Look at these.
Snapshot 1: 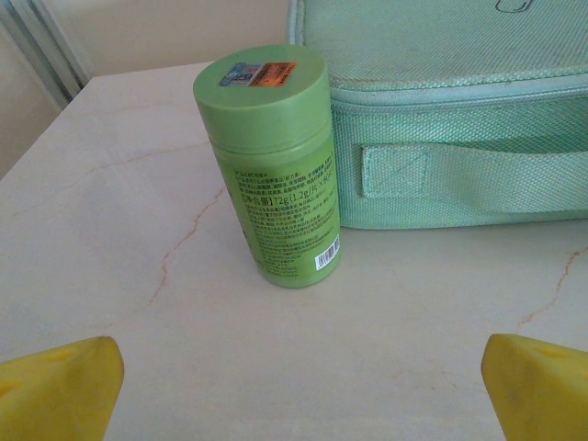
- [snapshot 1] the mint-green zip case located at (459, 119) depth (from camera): 152 mm
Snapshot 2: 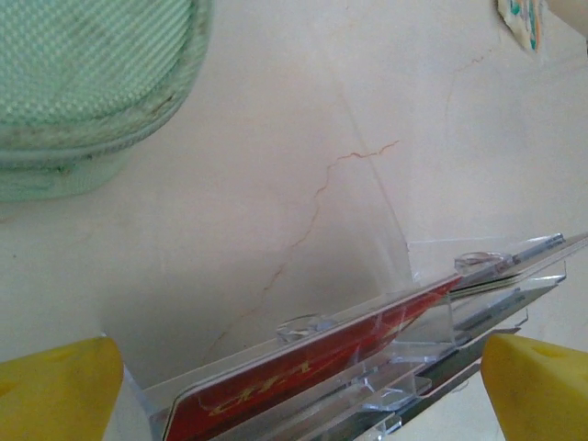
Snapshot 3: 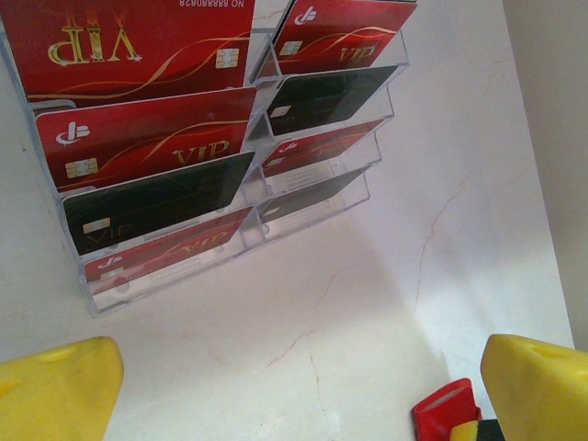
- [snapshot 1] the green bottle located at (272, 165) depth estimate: 134 mm
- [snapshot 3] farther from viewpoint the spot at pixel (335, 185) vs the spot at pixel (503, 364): the spot at pixel (335, 185)
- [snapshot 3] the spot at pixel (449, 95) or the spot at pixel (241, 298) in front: the spot at pixel (241, 298)
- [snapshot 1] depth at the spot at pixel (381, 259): 195 mm
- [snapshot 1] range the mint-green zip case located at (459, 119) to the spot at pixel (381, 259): 80 mm
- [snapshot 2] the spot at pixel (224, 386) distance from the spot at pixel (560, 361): 68 mm
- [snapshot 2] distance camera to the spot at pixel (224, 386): 68 mm
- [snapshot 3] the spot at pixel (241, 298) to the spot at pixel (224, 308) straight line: 13 mm
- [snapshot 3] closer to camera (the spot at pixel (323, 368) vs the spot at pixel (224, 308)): the spot at pixel (224, 308)
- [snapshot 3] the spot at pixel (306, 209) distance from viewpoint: 280 mm
